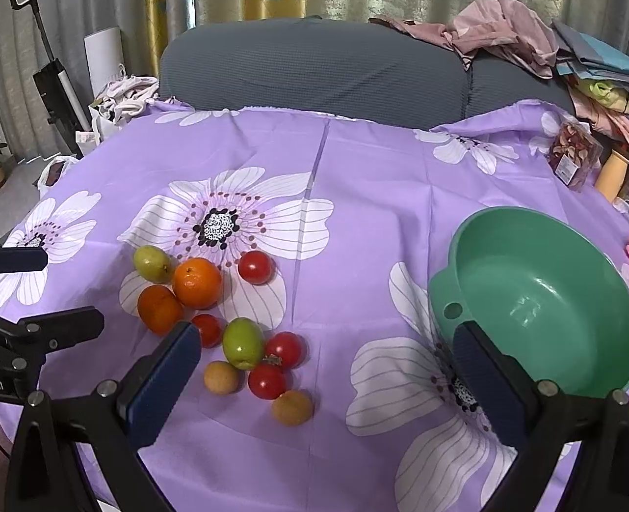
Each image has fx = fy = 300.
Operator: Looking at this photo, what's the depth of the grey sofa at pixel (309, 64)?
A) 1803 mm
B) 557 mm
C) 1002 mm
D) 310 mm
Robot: B) 557 mm
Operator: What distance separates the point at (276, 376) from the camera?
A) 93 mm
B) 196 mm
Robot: B) 196 mm
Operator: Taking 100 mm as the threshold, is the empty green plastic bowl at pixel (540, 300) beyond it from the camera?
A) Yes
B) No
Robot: A) Yes
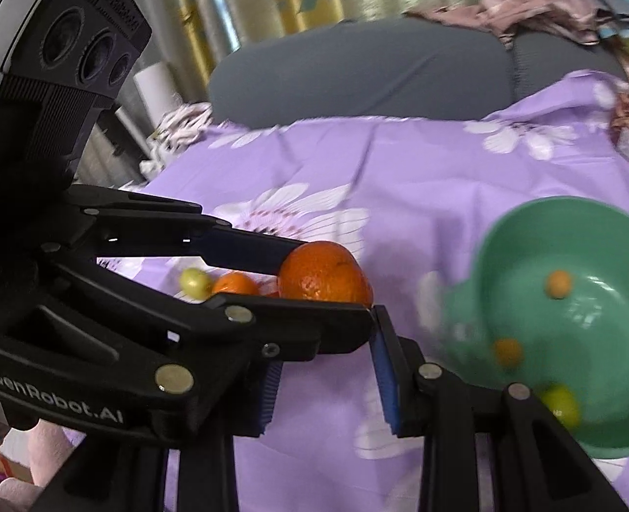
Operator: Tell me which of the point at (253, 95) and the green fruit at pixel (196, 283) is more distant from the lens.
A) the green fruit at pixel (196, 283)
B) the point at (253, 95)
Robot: B) the point at (253, 95)
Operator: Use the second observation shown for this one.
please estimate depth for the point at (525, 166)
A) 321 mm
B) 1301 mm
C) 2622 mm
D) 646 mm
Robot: A) 321 mm
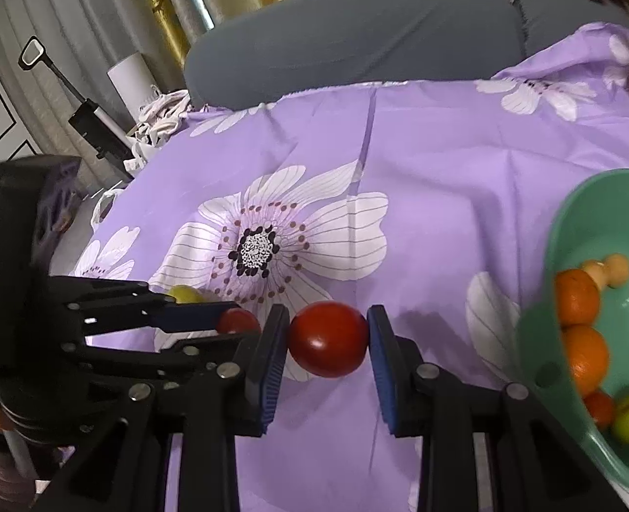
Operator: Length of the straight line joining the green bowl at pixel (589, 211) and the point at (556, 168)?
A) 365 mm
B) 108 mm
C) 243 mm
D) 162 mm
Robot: B) 108 mm
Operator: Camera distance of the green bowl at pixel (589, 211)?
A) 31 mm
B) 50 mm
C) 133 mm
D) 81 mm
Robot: C) 133 mm
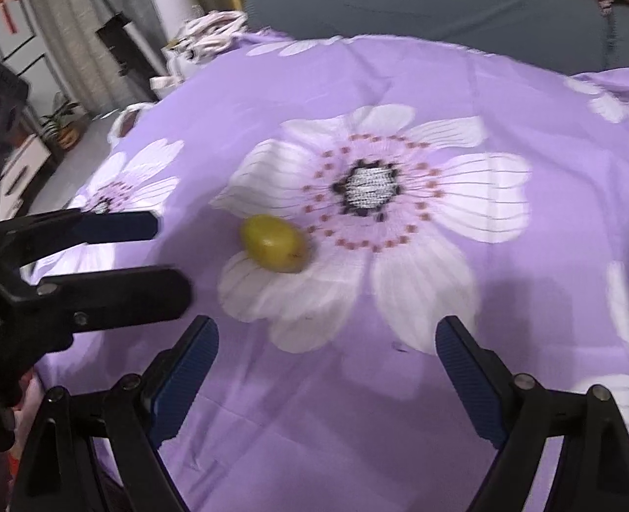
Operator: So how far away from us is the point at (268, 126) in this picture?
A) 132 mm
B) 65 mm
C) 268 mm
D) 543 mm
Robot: C) 268 mm
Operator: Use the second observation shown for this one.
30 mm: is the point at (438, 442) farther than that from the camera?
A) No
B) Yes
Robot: B) Yes
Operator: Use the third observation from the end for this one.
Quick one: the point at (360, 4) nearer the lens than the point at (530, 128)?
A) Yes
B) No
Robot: B) No
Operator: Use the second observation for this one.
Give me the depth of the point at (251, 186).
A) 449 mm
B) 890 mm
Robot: A) 449 mm
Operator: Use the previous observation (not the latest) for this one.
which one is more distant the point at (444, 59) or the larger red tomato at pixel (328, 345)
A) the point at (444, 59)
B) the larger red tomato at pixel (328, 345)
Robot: A) the point at (444, 59)
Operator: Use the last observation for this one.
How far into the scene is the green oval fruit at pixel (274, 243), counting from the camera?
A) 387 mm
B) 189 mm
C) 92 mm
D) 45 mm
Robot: B) 189 mm
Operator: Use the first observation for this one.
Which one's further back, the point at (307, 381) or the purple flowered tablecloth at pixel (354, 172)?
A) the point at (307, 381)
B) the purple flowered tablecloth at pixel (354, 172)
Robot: B) the purple flowered tablecloth at pixel (354, 172)
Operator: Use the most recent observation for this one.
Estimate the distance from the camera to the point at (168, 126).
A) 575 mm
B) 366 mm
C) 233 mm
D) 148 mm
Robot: B) 366 mm
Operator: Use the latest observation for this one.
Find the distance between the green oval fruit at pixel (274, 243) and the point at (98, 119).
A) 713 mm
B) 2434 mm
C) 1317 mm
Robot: B) 2434 mm
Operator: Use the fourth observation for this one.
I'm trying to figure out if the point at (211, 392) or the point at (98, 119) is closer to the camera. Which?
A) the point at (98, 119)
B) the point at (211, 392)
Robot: B) the point at (211, 392)
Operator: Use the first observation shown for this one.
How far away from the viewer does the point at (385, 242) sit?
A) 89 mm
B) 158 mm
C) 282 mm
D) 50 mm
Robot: C) 282 mm
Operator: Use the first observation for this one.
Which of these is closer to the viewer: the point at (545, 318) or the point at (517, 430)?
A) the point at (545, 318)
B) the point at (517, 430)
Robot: B) the point at (517, 430)
